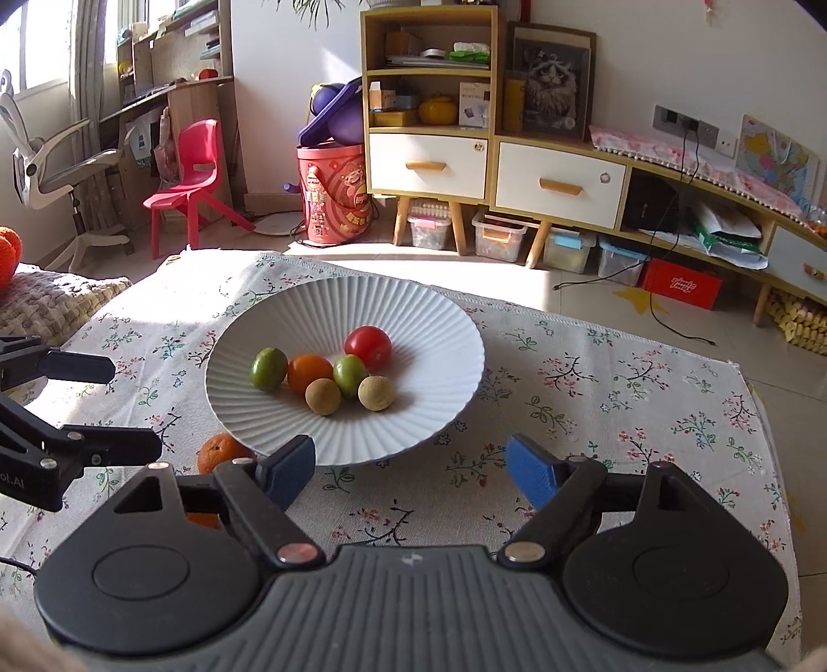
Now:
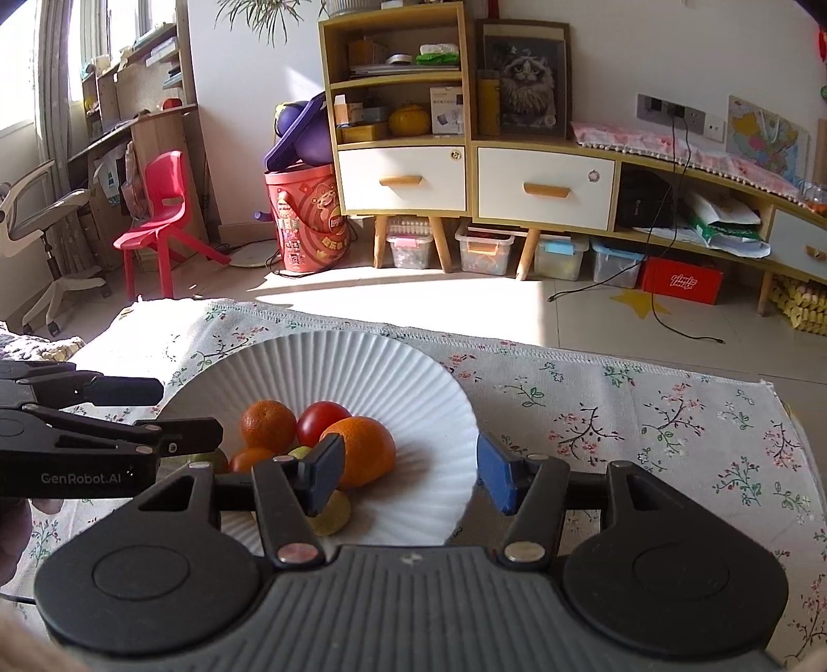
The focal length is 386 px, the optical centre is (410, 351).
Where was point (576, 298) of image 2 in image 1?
[580, 289]
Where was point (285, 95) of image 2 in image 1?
[321, 76]
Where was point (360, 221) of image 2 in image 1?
[382, 200]
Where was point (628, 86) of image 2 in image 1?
[646, 97]
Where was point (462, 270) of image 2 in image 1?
[476, 254]
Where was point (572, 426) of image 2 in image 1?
[557, 367]
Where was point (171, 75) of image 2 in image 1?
[209, 47]
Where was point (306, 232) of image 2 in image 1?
[332, 206]
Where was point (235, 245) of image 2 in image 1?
[259, 213]
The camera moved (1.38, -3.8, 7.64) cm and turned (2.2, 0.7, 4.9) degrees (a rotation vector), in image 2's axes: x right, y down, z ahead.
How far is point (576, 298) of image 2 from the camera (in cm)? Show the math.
Match in image 1: (580, 289)
Lens distortion: too large to triangulate
Depth ≈ 101.5 cm
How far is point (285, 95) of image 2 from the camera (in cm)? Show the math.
Match in image 1: (321, 76)
Lens distortion: too large to triangulate
Depth ≈ 116.1 cm
